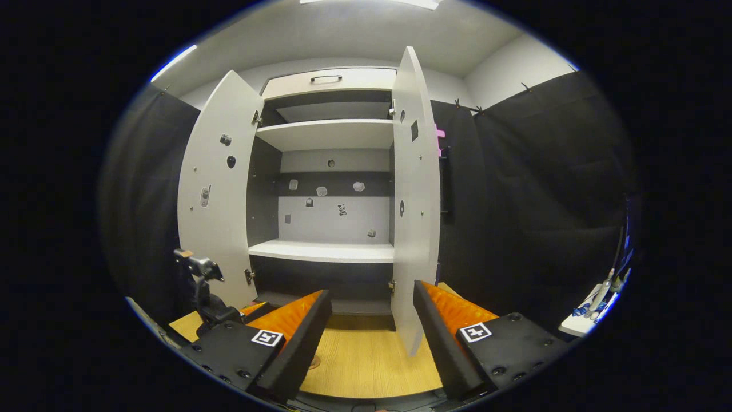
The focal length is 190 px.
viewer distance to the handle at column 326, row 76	0.482 metres
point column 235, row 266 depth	0.406 metres
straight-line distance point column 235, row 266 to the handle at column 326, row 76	0.770 metres
